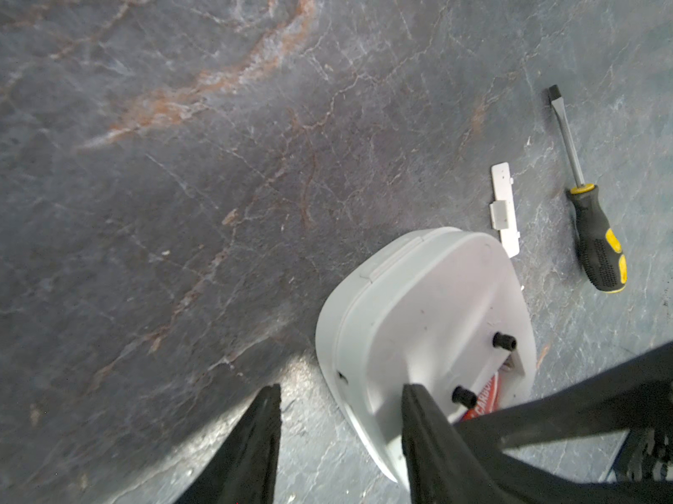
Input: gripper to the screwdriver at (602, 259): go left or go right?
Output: right
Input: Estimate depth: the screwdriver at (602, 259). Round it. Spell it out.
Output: twenty-two centimetres
